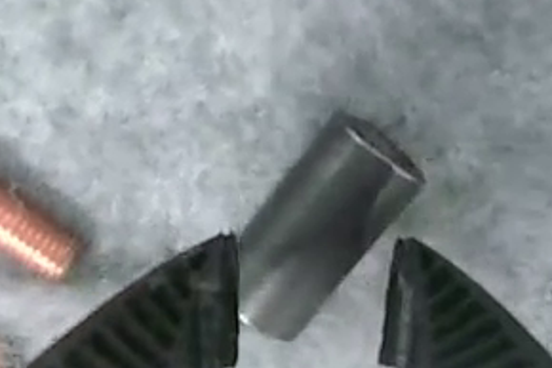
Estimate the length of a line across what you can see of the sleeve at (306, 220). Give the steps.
Real span ≈ 1.8 cm
Edges: (272, 192), (357, 263)
Span in the image = sqrt((357 - 272)^2 + (263 - 192)^2) = 111 px
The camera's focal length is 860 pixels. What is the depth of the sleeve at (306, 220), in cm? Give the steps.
Depth = focal length * real span / span in the image = 860 * 1.8 / 111 = 13.9 cm
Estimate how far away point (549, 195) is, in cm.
14.0
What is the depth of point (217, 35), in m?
0.141
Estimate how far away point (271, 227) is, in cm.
14.0
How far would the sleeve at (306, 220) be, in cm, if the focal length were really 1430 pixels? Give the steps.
Depth = focal length * real span / span in the image = 1430 * 1.8 / 111 = 23.2 cm
